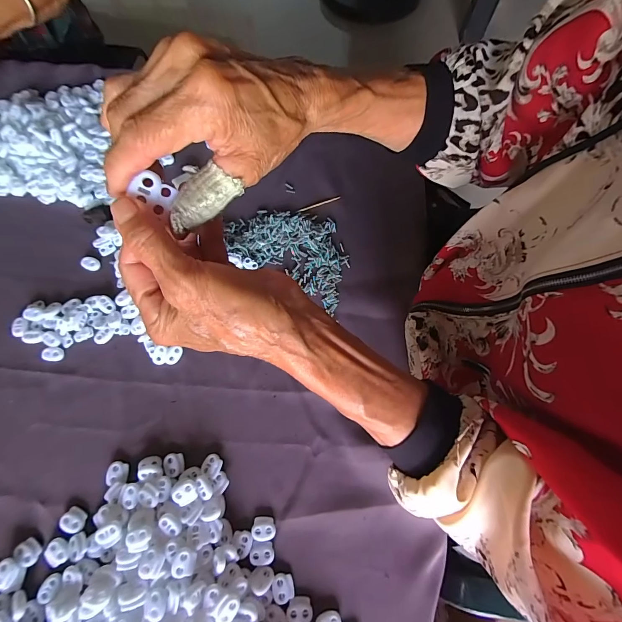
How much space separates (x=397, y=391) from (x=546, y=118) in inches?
9.50

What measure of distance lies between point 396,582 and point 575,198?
1.159 feet

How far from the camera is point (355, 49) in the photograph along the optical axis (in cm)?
138.9

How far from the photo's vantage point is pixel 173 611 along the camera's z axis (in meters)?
0.274

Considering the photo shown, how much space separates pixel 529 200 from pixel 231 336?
258mm

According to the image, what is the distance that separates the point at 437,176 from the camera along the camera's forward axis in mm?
318

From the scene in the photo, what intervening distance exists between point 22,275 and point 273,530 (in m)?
0.409

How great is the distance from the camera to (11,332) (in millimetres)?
369

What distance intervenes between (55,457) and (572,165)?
1.686 ft

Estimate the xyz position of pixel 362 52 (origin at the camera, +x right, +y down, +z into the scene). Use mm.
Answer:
(218, -1094, 1412)

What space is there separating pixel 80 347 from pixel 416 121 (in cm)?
40.1

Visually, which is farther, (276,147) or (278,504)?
(278,504)

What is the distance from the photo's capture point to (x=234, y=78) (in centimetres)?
15.0

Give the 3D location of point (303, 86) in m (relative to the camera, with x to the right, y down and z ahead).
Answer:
(-0.004, -0.125, 0.186)

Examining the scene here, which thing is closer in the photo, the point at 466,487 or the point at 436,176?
the point at 466,487

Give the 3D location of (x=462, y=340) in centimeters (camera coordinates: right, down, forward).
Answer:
(14.7, 2.8, 32.3)

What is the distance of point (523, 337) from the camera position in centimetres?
23.8

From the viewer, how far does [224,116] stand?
0.498ft

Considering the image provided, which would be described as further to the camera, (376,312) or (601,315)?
(376,312)

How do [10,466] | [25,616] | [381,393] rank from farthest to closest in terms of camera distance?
1. [10,466]
2. [25,616]
3. [381,393]

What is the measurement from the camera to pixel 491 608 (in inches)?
12.36

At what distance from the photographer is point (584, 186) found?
23.9 centimetres

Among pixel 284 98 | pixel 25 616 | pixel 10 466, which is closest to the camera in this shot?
pixel 284 98
